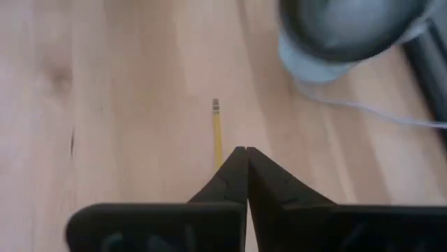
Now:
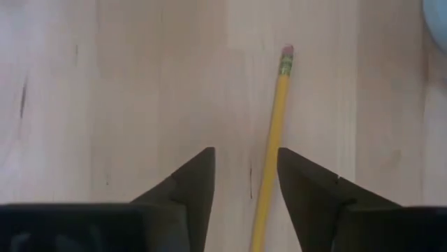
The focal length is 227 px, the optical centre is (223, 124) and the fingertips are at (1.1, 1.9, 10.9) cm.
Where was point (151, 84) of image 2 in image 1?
[147, 124]
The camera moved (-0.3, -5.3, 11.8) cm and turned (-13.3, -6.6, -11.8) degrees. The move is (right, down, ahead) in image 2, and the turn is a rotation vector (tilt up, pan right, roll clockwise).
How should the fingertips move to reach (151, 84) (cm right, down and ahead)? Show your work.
Same point in image 1: (147, 124)
Lens distortion: small
With the camera's turn undone = (147, 124) rotated by (13.3, 6.6, 11.8) degrees = (180, 58)
Parallax in x = 180 - 151 = 29 px
Pixels from centre = 180 - 223 = -43 px
Depth = (focal length · move right - pixels from centre · move ahead) / parallax = (227 · (-0.3) - (-43) · 11.8) / 29 = (-68.1 - (-507.4)) / 29 = 439.3 / 29 = 15.1 cm
Right of the camera = (x - centre x) · depth / focal length = (151 - 223) · 15.1 / 227 = -4.8 cm
Down from the camera = (y - centre y) · depth / focal length = (84 - 124) · 15.1 / 227 = -2.7 cm
Offset = (right, down, depth) - fingertips = (-4.8, -2.7, 15.1) - (1.1, 1.9, 10.9) = (-5.9, -4.6, 4.2) cm
Between the fingers? no
